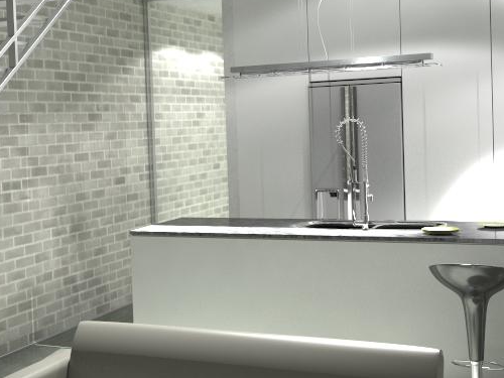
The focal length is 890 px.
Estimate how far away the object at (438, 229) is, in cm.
549.3
